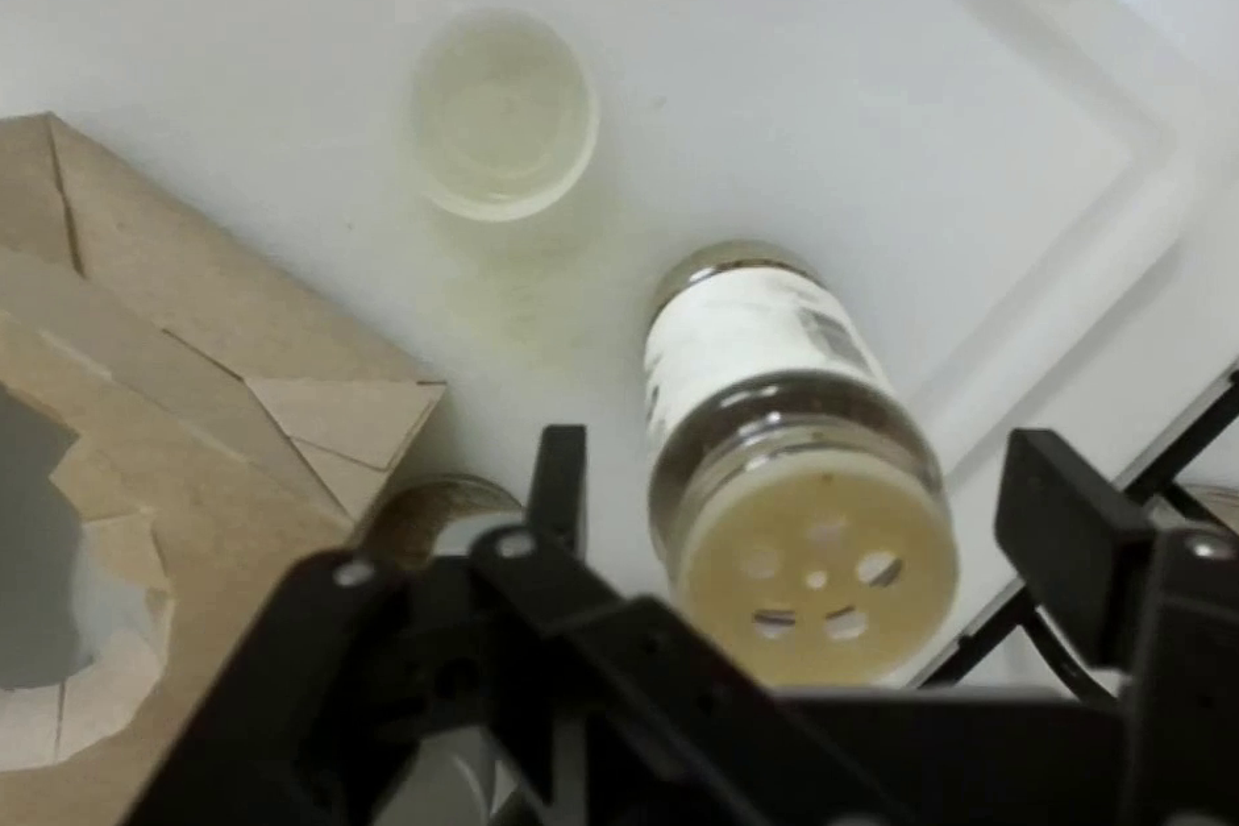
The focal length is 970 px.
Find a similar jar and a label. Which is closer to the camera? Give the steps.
Similar jar: pixel (795, 497), depth ≈ 12.7 cm
Label: pixel (755, 326), depth ≈ 16.7 cm
Compare the depths: 12.7 < 16.7
Closer: similar jar
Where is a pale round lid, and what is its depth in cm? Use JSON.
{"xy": [819, 556], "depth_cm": 13.0}
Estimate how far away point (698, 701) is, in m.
0.086
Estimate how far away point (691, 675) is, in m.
0.090
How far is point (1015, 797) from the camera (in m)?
0.083
